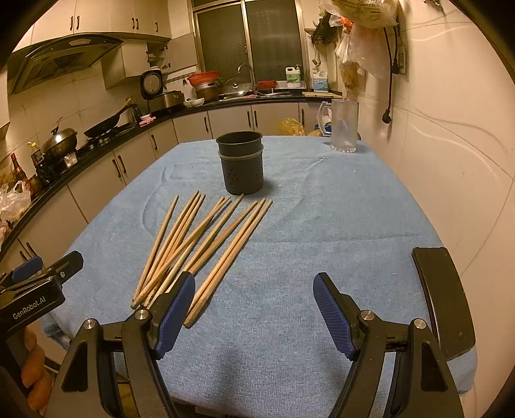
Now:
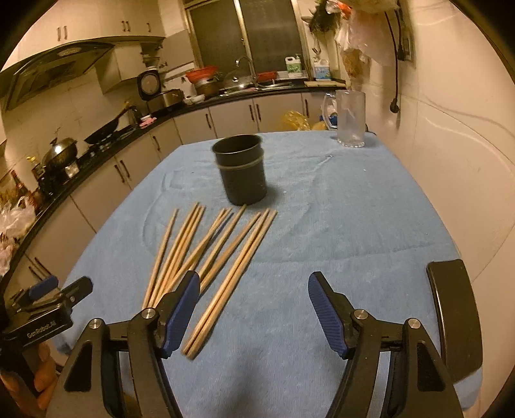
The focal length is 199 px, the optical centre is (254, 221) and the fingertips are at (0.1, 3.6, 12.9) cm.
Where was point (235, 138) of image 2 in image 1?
[237, 133]
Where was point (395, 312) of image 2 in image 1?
[383, 289]
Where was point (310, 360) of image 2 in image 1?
[305, 329]
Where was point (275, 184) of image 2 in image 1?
[270, 179]
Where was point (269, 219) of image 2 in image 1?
[265, 207]
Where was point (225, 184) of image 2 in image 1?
[225, 174]
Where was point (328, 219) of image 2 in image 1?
[319, 210]
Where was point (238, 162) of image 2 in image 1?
[239, 153]
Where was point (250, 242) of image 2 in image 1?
[247, 225]
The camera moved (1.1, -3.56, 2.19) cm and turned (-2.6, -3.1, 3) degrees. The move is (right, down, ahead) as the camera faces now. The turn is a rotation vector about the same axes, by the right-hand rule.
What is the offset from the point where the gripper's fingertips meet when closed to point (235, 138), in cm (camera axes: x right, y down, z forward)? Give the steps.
In image 1: (237, 133)
Lens distortion: too large to triangulate
Estimated depth ≈ 32.2 cm
Right of the camera ≈ -3.2 cm
Down from the camera ≈ -14.5 cm
From the fingertips = (right, down, depth) − fingertips = (-3.2, -14.5, 32.2) − (0.1, 3.6, 12.9) = (-3.3, -18.1, 19.3) cm
If I closed now, would that point be between the fingertips? no
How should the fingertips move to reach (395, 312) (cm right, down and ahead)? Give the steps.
In image 1: (383, 289)
Lens distortion: too large to triangulate
Estimated depth ≈ 15.3 cm
Right of the camera ≈ 15.0 cm
Down from the camera ≈ 9.6 cm
From the fingertips = (right, down, depth) − fingertips = (15.0, 9.6, 15.3) − (0.1, 3.6, 12.9) = (14.9, 6.0, 2.4) cm
If I closed now, would that point be between the fingertips? no
